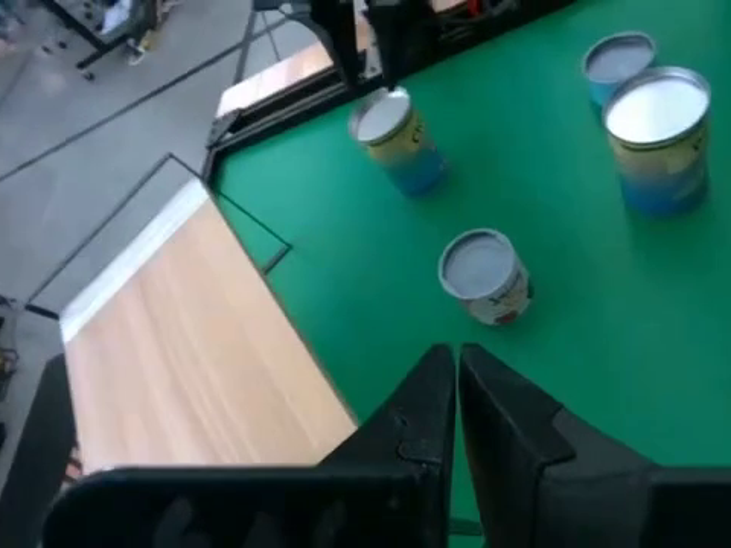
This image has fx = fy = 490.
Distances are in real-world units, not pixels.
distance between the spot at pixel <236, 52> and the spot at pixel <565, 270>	311 centimetres
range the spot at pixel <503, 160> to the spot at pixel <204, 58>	324 centimetres
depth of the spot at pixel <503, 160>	50 centimetres
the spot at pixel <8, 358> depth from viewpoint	274 centimetres
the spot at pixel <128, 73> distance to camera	384 centimetres
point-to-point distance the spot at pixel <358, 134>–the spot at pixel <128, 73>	401 centimetres
